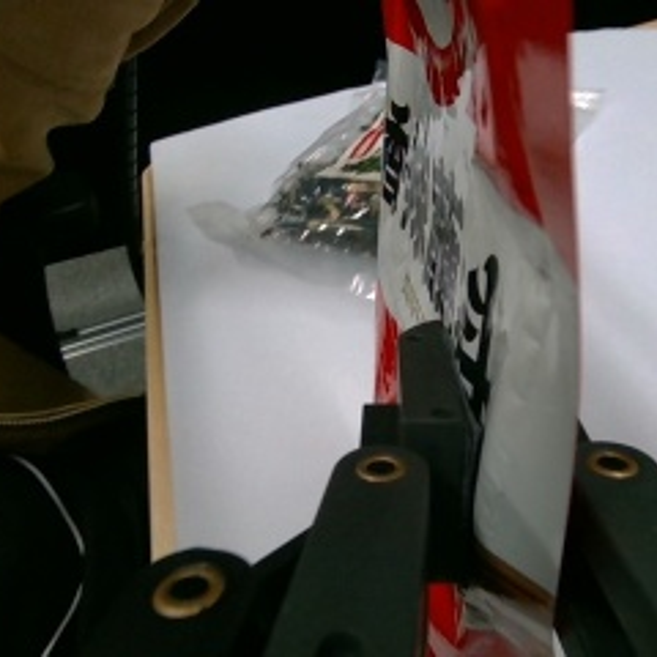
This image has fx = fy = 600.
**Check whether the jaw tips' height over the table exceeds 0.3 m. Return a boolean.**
false

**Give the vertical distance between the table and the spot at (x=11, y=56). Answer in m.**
Its height is 0.135 m.

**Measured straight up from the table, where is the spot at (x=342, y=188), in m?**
It's 0.025 m up.

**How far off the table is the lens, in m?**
It's 0.214 m up.

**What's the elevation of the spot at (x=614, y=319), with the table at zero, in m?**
Its height is 0.000 m.

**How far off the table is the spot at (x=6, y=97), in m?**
It's 0.117 m up.

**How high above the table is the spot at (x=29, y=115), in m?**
Its height is 0.105 m.

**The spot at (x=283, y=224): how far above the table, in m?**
It's 0.017 m up.

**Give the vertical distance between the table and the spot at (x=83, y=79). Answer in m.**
Its height is 0.117 m.

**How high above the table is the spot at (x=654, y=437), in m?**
Its height is 0.000 m.

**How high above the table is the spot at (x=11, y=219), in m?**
Its height is 0.016 m.

